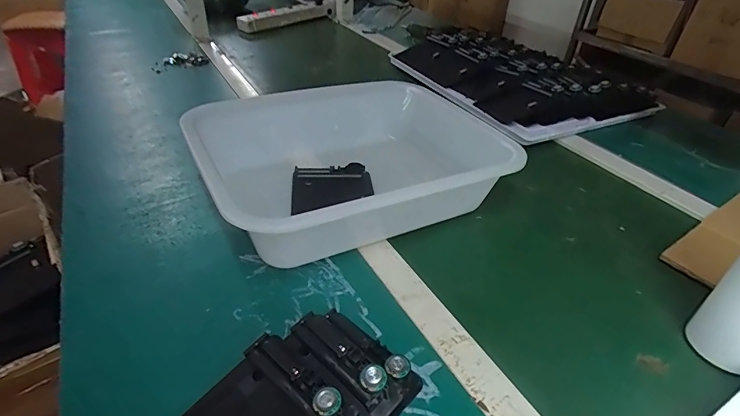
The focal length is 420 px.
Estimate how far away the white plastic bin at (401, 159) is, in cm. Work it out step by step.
Opposite edges: (227, 222), (506, 135)
Physical size ≈ 37.9 cm
Apparent size = √((506 − 227)² + (222 − 135)²) = 292 px
Distance from the camera = focal length × physical size ÷ apparent size = 420 × 37.9 ÷ 292 = 54.5 cm
